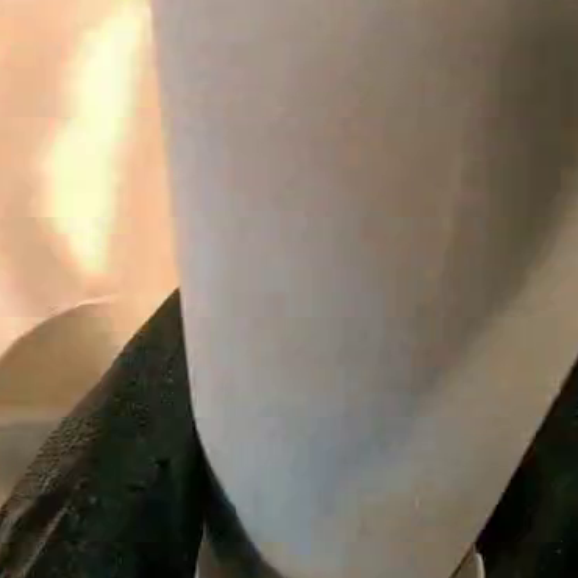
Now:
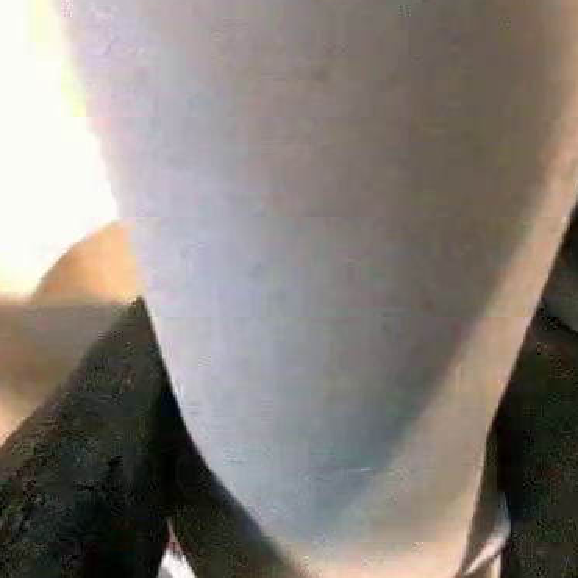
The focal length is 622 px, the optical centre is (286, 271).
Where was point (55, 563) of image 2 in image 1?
on the gripper
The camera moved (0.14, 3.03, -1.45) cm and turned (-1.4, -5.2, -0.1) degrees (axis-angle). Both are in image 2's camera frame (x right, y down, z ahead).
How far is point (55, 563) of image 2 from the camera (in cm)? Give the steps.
Same point in image 1: it moves with the camera, so can't triangulate
Estimated depth ≈ 6.0 cm
